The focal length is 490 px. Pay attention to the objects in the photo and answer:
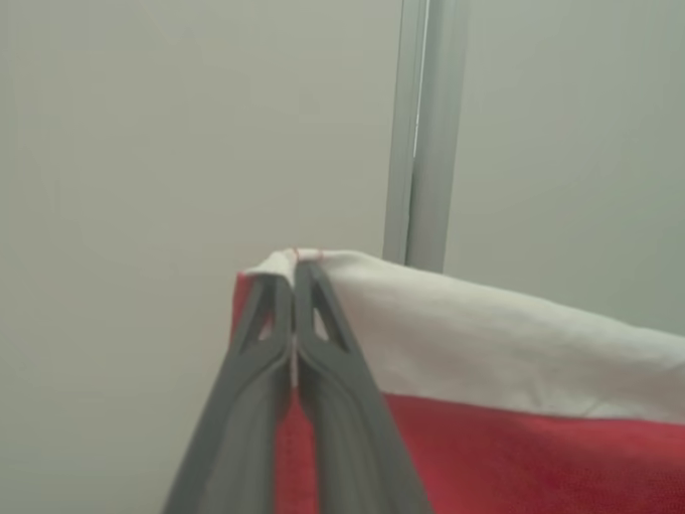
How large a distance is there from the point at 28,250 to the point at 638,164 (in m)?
0.683

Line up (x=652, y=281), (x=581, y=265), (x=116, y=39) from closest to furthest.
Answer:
(x=116, y=39), (x=581, y=265), (x=652, y=281)

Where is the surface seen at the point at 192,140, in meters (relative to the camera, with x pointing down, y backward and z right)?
(-0.095, -0.390, -0.122)

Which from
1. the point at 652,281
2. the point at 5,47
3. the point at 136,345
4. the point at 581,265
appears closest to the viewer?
the point at 5,47

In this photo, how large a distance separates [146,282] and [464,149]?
1.120 ft

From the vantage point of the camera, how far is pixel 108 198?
0.369 m

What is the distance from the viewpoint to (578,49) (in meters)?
0.557

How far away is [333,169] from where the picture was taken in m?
0.458

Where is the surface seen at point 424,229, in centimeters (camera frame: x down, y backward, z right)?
(-2.9, -52.6, 8.6)

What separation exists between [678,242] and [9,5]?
799 millimetres

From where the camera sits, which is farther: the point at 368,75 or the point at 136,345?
the point at 368,75

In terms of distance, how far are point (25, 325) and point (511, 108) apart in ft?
1.659

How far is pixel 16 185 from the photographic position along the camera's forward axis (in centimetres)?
33.6

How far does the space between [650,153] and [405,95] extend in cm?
36.9

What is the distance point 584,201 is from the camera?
2.024ft

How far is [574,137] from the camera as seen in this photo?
586mm

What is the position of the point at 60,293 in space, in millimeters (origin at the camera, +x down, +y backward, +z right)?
(29, -367, -219)

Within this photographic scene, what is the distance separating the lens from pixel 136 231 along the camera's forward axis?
1.262 feet

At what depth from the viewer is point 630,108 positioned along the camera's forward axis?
24.16 inches

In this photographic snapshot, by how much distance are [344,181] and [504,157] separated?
0.195m

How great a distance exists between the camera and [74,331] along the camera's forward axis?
0.378 meters

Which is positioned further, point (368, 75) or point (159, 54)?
point (368, 75)

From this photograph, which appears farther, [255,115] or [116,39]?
[255,115]
